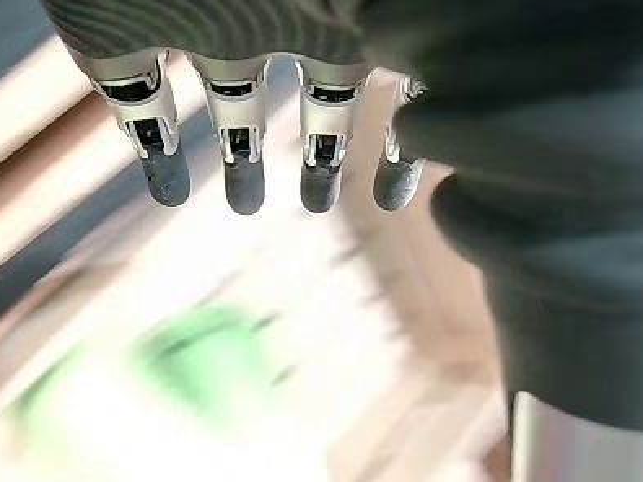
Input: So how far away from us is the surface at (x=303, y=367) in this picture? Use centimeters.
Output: 59.0 centimeters
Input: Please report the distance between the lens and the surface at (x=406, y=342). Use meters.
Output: 0.664 meters
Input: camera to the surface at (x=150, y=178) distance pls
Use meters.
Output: 0.155 meters
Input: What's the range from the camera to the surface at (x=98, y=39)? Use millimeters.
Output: 96 millimeters
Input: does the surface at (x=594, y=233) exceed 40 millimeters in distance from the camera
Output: yes
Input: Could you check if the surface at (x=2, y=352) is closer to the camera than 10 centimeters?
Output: no
